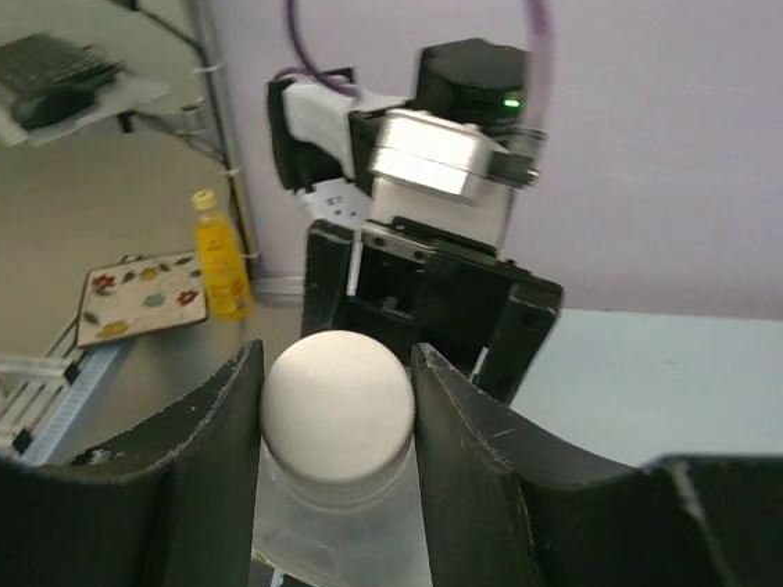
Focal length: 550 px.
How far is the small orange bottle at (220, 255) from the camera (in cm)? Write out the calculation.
Real size: about 6.0 cm
Edges: (200, 260), (239, 251)
Size in pixels = sqrt((239 - 200)^2 + (260 - 251)^2) = 40 px
Distance = focal length * real size / size in pixels = 550 * 6.0 / 40 = 82.5 cm
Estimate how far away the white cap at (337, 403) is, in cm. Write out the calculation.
Real size: about 4.1 cm
Edges: (335, 488), (340, 332)
Size in pixels = sqrt((340 - 335)^2 + (488 - 332)^2) = 156 px
Distance = focal length * real size / size in pixels = 550 * 4.1 / 156 = 14.5 cm
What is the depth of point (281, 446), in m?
0.131
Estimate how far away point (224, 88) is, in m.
0.773
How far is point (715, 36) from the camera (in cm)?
64.5
